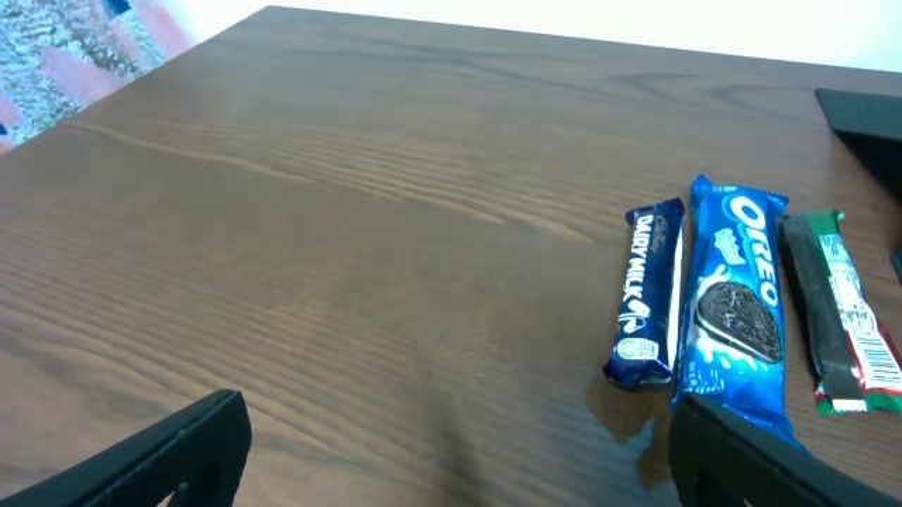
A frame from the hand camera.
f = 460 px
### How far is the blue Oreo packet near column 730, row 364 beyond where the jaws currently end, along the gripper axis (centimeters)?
8.9cm.

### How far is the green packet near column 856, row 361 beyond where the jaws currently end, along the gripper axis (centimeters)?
10.4cm.

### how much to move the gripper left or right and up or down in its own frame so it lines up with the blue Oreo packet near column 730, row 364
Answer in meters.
Right: 0.123m; down: 0.060m.

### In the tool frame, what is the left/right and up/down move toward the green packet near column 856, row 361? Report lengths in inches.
Right: 7.7in; down: 2.8in.

